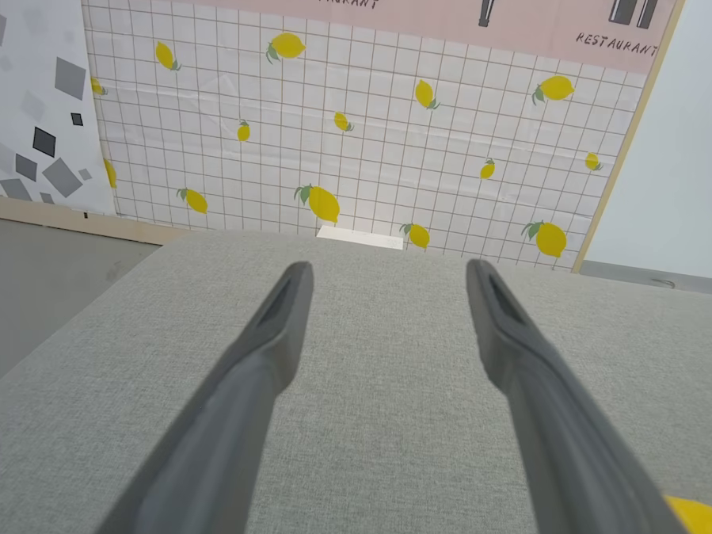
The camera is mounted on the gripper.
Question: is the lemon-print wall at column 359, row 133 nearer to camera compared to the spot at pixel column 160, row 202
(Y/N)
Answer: Y.

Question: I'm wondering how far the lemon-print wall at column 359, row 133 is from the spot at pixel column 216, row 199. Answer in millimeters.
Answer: Looks like 407 mm.

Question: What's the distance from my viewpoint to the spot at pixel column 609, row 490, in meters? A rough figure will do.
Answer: That's 0.05 m.

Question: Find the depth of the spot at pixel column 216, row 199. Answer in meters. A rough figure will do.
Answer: Depth: 0.99 m.

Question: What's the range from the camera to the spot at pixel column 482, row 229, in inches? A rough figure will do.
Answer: It's roughly 38 in from the lens.

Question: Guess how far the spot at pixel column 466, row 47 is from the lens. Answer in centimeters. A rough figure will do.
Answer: Maybe 76 cm.

